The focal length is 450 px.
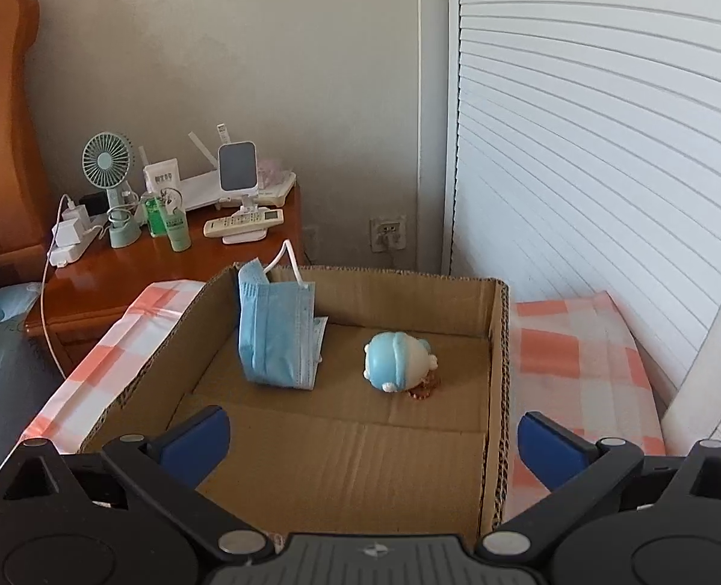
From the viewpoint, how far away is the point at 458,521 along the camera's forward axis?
0.813ft

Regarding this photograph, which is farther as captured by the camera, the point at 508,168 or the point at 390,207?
the point at 390,207

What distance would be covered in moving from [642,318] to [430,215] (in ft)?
2.266

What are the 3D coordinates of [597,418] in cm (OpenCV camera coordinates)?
(19.1, 10.1, 31.4)

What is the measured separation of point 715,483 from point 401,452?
24.7 centimetres

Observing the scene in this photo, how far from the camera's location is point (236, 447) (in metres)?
0.308

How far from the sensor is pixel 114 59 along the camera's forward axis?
2.376ft

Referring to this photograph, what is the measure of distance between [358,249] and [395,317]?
70.0 centimetres

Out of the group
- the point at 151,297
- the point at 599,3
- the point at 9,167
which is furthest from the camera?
the point at 9,167

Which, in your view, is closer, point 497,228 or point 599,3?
point 599,3

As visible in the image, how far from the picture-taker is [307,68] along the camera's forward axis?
82.2 cm

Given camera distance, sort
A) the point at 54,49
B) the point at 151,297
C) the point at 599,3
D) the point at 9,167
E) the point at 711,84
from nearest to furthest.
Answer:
the point at 711,84 < the point at 599,3 < the point at 151,297 < the point at 9,167 < the point at 54,49

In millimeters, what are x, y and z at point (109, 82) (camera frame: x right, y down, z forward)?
(-522, -438, 749)

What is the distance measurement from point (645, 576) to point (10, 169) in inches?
36.67

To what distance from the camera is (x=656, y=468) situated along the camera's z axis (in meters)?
0.075

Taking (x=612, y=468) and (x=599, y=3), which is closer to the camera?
(x=612, y=468)

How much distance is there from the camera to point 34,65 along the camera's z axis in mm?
671

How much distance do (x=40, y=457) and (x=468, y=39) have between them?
856 millimetres

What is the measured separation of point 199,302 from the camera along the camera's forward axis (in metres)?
0.367

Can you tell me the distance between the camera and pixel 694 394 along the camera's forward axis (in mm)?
272

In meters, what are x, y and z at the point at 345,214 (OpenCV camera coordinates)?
(-0.036, -0.180, 1.030)

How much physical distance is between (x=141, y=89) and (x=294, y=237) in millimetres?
483

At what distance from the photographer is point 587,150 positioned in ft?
1.458
